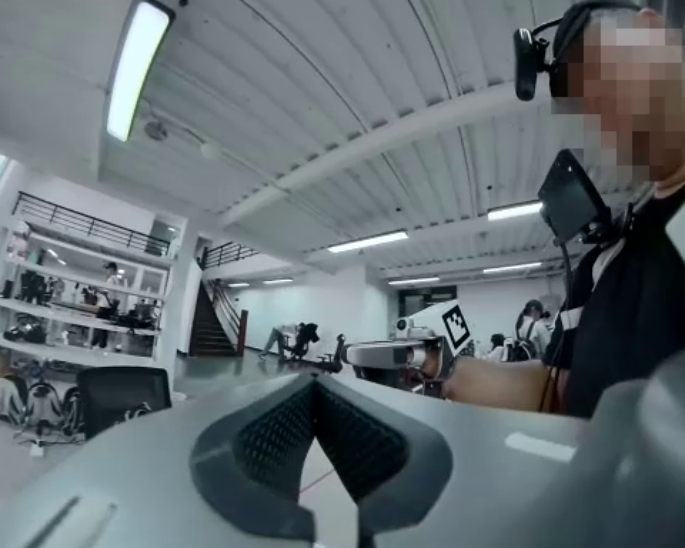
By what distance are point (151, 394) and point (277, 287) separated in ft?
16.042

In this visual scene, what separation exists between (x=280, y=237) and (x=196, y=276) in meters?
2.327

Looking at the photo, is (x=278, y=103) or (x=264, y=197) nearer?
(x=278, y=103)

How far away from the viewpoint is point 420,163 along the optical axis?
2.006 m

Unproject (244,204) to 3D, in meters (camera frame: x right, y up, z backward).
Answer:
(-1.290, 0.930, -2.600)

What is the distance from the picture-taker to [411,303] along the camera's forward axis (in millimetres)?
5398

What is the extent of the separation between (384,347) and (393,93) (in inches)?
69.44

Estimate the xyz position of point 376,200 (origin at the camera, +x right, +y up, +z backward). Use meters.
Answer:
(0.442, 0.939, -2.688)

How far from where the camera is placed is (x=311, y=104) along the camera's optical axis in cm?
137.7

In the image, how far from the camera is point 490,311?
185.30 inches

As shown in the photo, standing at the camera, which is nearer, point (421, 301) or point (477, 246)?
point (477, 246)

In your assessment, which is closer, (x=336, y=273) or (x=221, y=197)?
(x=221, y=197)

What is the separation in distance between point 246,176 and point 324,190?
3.099 feet

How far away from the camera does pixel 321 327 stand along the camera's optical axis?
15.883 ft

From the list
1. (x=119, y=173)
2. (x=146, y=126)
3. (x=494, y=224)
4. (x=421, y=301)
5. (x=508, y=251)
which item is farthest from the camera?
(x=421, y=301)

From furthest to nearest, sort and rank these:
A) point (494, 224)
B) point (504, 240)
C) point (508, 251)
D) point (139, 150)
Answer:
point (508, 251), point (504, 240), point (494, 224), point (139, 150)

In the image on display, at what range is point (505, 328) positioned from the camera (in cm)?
444.9

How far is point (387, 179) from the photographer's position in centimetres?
226.9

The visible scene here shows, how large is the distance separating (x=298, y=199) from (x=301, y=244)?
1696 mm

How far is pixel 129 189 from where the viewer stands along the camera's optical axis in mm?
1881

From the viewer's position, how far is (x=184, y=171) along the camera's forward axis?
76.91 inches

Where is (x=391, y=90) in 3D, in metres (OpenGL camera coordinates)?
(0.394, 1.308, -1.263)

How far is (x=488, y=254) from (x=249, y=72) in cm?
512.1
